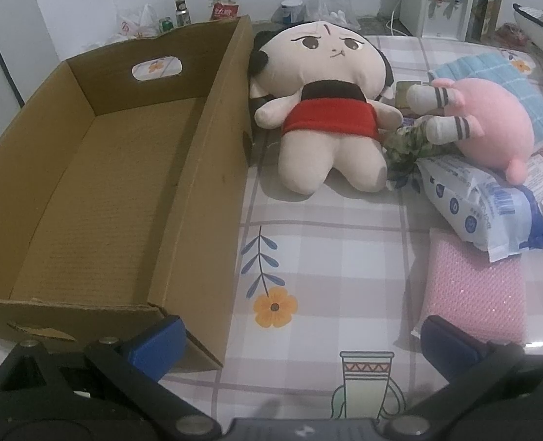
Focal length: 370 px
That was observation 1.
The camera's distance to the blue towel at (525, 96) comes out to 13 in.
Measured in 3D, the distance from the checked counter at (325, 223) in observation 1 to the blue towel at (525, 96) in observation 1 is 11 in.
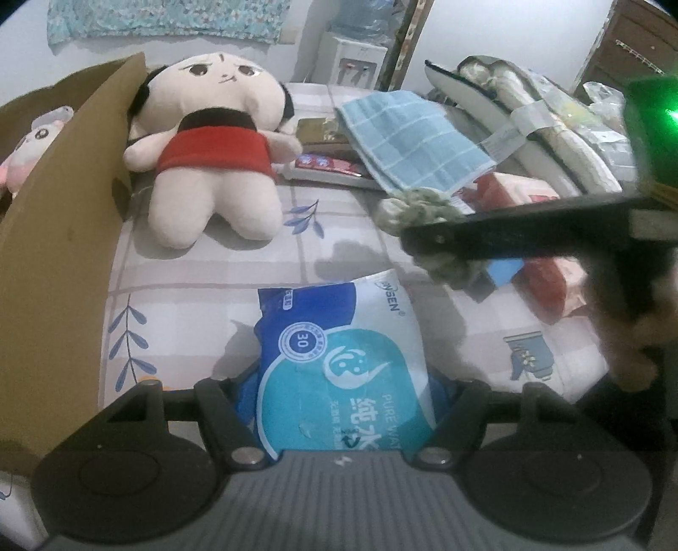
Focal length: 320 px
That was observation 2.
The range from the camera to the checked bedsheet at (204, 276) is 8 in.
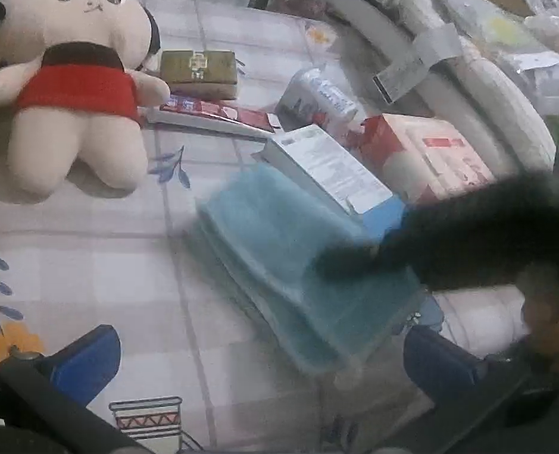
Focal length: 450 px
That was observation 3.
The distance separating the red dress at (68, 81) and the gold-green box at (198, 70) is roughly 6 in.
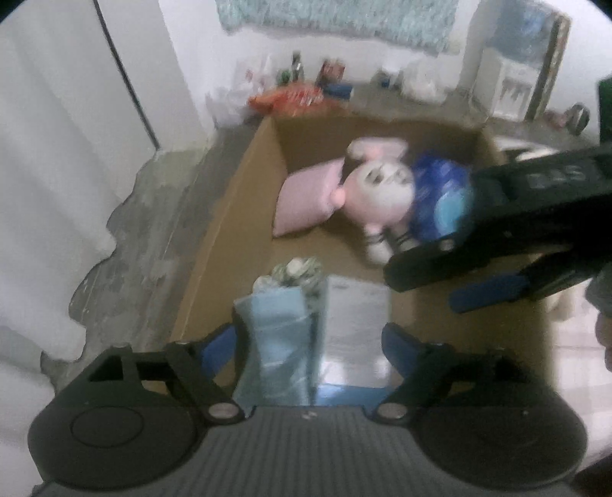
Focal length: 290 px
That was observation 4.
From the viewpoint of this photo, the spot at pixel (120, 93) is 35 in away.
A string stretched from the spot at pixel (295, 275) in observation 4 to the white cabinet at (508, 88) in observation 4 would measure 60 in.
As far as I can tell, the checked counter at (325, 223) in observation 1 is 13 in from the camera.
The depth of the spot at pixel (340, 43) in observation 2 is 42 in.
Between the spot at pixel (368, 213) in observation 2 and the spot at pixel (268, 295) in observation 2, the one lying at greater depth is the spot at pixel (368, 213) in observation 2.
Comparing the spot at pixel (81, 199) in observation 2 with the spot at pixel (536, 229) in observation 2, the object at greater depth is the spot at pixel (81, 199) in observation 2.
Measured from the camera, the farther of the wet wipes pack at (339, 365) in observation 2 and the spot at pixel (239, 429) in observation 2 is the wet wipes pack at (339, 365) in observation 2.
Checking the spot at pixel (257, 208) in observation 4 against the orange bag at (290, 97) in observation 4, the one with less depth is the spot at pixel (257, 208) in observation 4.
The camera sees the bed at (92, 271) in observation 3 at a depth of 10 in.
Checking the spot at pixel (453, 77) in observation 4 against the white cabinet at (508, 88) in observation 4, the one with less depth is the white cabinet at (508, 88) in observation 4.
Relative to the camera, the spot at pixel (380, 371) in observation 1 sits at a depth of 9 in.
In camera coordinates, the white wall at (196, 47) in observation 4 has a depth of 37 in.
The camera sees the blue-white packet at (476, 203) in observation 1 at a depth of 10 in.
